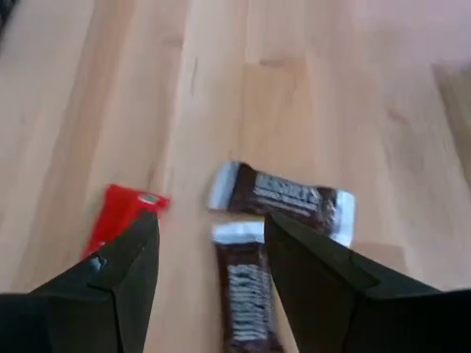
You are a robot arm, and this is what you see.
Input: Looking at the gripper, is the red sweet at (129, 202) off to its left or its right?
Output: The answer is left.
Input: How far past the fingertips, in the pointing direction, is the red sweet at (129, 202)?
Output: Something like 6.0 centimeters.
